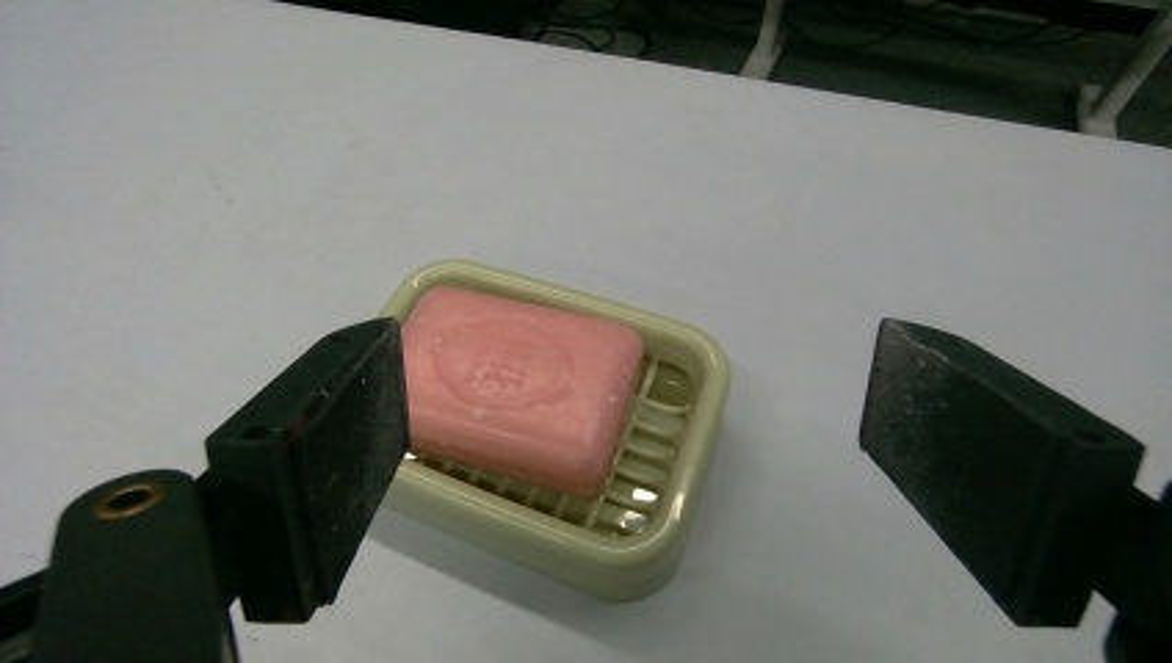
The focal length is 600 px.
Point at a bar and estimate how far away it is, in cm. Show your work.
Pixel: (518, 379)
Edges: (486, 468), (534, 304)
Size in pixels = sqrt((534 - 486)^2 + (468 - 304)^2) = 171 px
Physical size: about 5.5 cm
Depth = focal length * physical size / size in pixels = 600 * 5.5 / 171 = 19.3 cm
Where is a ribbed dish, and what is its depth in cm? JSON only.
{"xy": [697, 401], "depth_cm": 18.7}
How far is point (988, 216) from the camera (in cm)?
27.3
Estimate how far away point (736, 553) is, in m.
0.19
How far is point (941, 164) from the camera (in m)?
0.29
